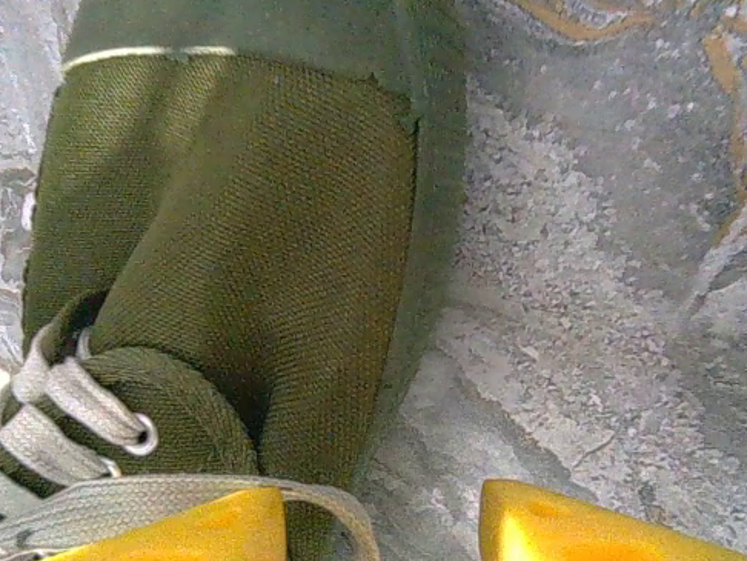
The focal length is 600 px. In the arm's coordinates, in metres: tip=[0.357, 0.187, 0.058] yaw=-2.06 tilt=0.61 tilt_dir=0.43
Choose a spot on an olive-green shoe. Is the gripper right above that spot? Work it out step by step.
Olive-green shoe: pixel (252, 172)
Spot straight below the gripper: (475, 433)
Gap right in the picture ~ -0.023 m
Gap up in the picture ~ 0.054 m
Picture right, in the arm's axes = (cos(yaw), sin(yaw)) = (cos(-2.06), sin(-2.06)) = (-0.470, -0.883)
Picture up, in the arm's axes = (-sin(yaw), cos(yaw)) = (0.883, -0.470)
Move = gap right * picture right + gap up * picture up = -0.023 * (-0.470, -0.883) + 0.054 * (0.883, -0.470) = (0.058, -0.005) m
Target = tip + move = (0.357, 0.187) + (0.058, -0.005) = (0.415, 0.182) m
Length of the move = sqrt(0.058**2 + (-0.005)**2) = 0.058 m
Lined up (within 0.02 m)? 0.058 >= 0.02, so no
